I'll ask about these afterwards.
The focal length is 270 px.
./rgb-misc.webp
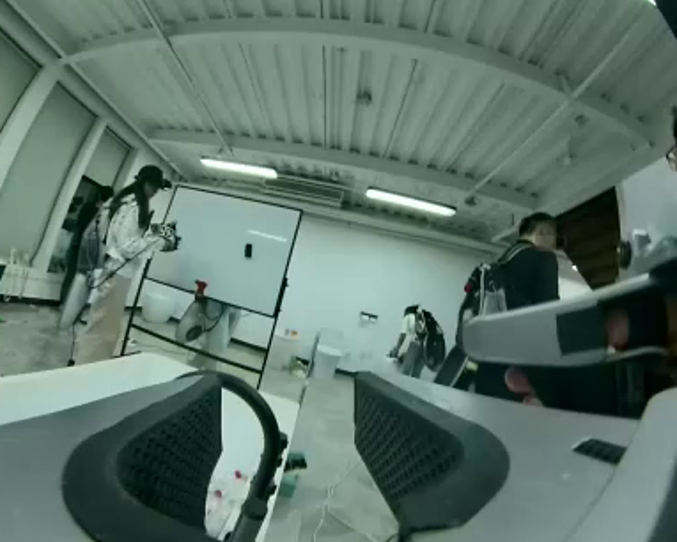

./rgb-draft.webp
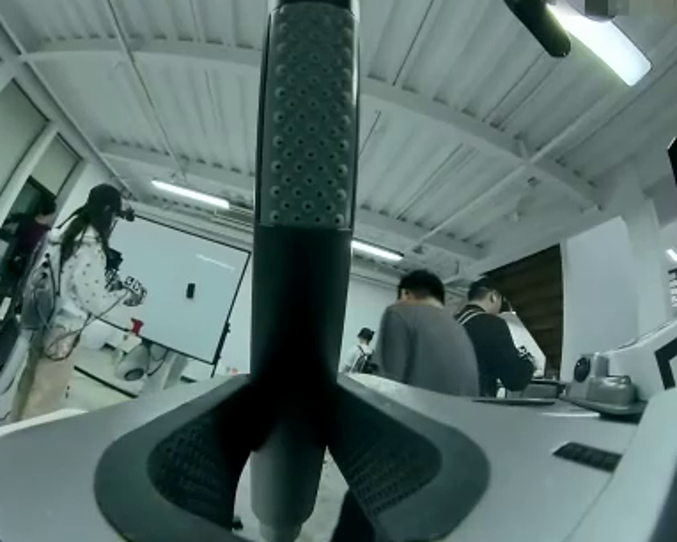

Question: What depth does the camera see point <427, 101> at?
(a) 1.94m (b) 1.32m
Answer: a

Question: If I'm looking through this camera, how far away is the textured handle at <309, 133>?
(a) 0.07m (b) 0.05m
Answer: a

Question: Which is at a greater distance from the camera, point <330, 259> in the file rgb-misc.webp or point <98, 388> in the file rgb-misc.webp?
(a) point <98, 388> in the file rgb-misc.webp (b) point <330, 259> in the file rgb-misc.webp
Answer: b

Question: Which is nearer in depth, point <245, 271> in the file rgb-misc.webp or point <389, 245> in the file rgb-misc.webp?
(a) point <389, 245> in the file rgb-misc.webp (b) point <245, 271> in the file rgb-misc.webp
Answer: b

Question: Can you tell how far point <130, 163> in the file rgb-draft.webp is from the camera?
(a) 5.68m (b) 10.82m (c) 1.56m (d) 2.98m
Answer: d

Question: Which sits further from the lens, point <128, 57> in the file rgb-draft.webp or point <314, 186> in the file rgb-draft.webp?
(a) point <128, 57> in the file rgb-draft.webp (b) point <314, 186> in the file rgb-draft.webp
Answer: a

